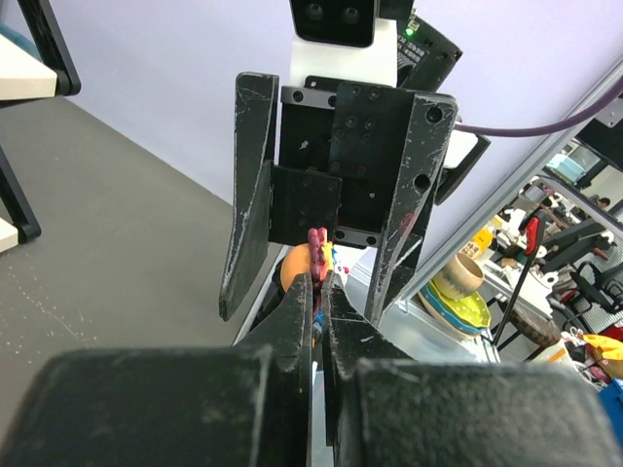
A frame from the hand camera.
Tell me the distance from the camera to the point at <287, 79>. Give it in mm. 701
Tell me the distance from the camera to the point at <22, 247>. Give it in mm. 455
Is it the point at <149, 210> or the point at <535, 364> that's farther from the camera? point at <149, 210>
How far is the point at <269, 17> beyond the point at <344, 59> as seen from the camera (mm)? 459
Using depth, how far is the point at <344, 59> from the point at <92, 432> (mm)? 206
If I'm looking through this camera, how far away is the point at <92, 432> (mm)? 30
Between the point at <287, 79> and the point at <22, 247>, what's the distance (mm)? 493
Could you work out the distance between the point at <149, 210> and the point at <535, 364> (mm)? 669
